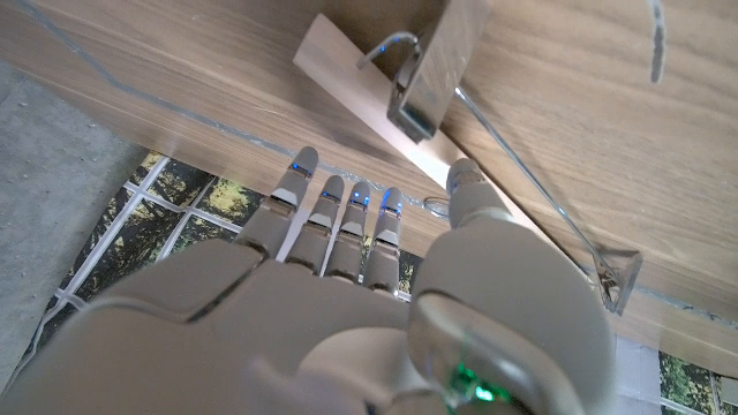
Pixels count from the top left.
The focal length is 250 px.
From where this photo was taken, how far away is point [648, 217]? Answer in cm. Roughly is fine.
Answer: Roughly 15 centimetres
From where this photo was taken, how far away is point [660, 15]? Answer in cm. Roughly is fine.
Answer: Roughly 7 centimetres
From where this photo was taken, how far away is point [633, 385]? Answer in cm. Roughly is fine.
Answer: Roughly 50 centimetres
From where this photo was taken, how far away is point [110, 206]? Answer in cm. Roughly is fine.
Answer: Roughly 44 centimetres
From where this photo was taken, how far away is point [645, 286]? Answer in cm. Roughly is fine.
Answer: Roughly 25 centimetres
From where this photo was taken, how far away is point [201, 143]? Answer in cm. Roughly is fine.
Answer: Roughly 33 centimetres
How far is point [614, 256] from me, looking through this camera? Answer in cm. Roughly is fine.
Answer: Roughly 21 centimetres
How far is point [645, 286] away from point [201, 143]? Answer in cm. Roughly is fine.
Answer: Roughly 51 centimetres
